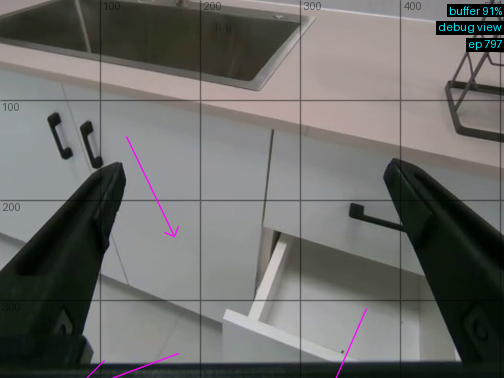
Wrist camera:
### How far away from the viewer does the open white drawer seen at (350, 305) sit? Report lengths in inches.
about 28.3 inches

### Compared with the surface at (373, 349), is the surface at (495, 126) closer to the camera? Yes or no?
yes

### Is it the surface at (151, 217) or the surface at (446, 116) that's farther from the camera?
the surface at (151, 217)

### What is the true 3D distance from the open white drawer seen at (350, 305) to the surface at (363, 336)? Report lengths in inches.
about 2.5 inches

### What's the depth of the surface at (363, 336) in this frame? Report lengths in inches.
about 26.8 inches

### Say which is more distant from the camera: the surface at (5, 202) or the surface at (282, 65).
the surface at (5, 202)

